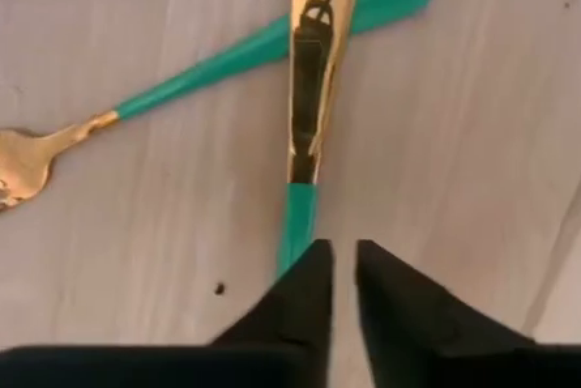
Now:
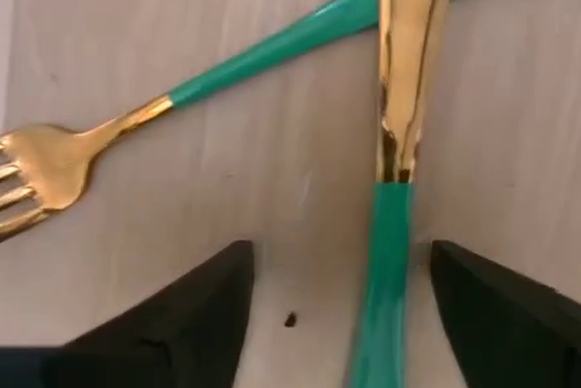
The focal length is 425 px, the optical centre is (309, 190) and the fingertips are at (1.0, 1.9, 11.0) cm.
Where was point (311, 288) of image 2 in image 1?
[234, 266]
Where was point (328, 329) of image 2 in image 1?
[247, 298]
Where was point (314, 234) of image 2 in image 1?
[236, 224]
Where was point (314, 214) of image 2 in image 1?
[236, 209]
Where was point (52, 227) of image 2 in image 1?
[20, 213]
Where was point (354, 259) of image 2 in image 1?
[267, 244]
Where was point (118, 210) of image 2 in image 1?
[75, 200]
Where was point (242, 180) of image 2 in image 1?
[178, 179]
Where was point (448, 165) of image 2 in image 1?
[346, 170]
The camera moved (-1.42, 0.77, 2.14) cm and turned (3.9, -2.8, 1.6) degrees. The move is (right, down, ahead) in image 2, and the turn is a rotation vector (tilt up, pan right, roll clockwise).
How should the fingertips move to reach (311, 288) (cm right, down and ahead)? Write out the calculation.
Match in image 1: (234, 266)
Lens distortion: small
Without the rotation = (234, 266) rotated by (-3.9, 2.8, -1.6) degrees = (257, 297)
Parallax in x = 257 - 311 = -54 px
Pixels from centre = 257 - 309 = -52 px
Depth = (focal length · move right - pixels from centre · move ahead) / parallax = (425 · (-1.42) - (-52) · 2.14) / (-54) = (-603.5 - (-111.28)) / (-54) = -492.22 / (-54) = 9.1 cm
Right of the camera = (x - centre x) · depth / focal length = (311 - 309) · 9.1 / 425 = 0.0 cm
Down from the camera = (y - centre y) · depth / focal length = (288 - 190) · 9.1 / 425 = 2.1 cm
From the fingertips = (right, down, depth) - fingertips = (0.0, 2.1, 9.1) - (1.0, 1.9, 11.0) = (-1.0, 0.2, -1.9) cm
Between the fingers? yes
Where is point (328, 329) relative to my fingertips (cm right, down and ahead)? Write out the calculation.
Match in image 1: (247, 298)
Lens distortion: small
Without the rotation = (247, 298) rotated by (-3.9, 2.8, -1.6) degrees = (271, 330)
Parallax in x = 271 - 328 = -57 px
Pixels from centre = 271 - 309 = -38 px
Depth = (focal length · move right - pixels from centre · move ahead) / parallax = (425 · (-1.42) - (-38) · 2.14) / (-57) = (-603.5 - (-81.32)) / (-57) = -522.18 / (-57) = 9.2 cm
Right of the camera = (x - centre x) · depth / focal length = (328 - 309) · 9.2 / 425 = 0.4 cm
Down from the camera = (y - centre y) · depth / focal length = (329 - 190) · 9.2 / 425 = 3.0 cm
From the fingertips = (right, down, depth) - fingertips = (0.4, 3.0, 9.2) - (1.0, 1.9, 11.0) = (-0.6, 1.1, -1.8) cm
Between the fingers? yes
